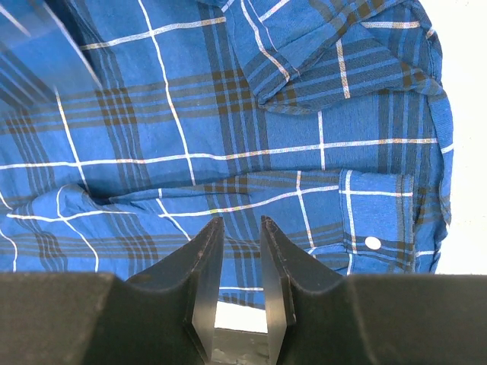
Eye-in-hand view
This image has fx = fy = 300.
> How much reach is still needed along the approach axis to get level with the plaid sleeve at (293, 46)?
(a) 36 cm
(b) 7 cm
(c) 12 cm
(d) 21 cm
c
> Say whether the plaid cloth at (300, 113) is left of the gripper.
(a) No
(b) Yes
a
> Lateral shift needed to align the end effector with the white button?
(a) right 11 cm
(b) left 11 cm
a
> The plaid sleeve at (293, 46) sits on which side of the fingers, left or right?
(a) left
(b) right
b
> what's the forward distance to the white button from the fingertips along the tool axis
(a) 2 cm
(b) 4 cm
b
